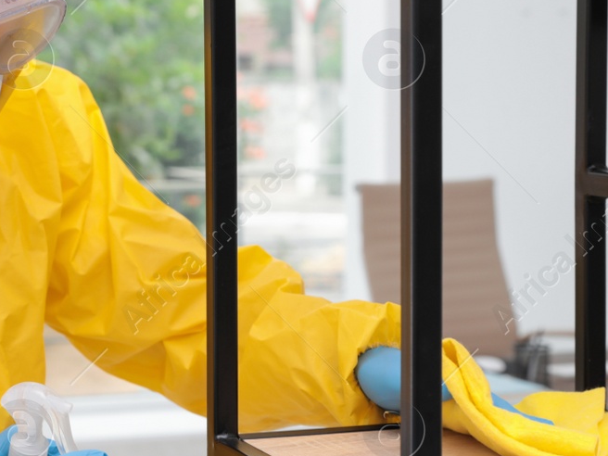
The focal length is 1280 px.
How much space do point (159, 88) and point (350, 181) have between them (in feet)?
2.60

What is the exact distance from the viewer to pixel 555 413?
3.39 feet

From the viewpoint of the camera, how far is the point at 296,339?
1.24 m

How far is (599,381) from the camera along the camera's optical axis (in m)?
1.21

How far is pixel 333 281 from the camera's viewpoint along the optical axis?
4.76 m

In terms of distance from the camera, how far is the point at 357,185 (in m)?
3.29

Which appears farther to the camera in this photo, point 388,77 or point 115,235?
point 388,77

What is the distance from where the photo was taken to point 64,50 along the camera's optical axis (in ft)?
14.1

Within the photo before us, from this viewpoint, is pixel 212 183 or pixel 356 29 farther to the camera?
pixel 356 29

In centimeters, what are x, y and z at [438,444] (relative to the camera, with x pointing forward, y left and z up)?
(71, -7, -12)

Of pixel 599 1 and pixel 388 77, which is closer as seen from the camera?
pixel 599 1

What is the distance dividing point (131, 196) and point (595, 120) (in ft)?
1.67

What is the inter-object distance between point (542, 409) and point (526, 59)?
313 cm

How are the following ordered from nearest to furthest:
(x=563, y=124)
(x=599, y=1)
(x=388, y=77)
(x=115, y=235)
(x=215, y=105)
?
(x=215, y=105) < (x=599, y=1) < (x=115, y=235) < (x=388, y=77) < (x=563, y=124)

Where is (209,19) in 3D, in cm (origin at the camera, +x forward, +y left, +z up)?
(95, 7, 16)

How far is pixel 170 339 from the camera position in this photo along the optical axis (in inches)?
53.7

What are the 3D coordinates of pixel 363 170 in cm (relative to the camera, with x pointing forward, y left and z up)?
(470, -21, 21)

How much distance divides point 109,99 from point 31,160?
311cm

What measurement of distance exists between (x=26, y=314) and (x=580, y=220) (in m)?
0.55

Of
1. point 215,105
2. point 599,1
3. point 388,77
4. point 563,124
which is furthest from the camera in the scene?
point 563,124

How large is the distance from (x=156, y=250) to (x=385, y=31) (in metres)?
3.22

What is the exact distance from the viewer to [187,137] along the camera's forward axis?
4.54m

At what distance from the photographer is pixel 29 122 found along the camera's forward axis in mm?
1355
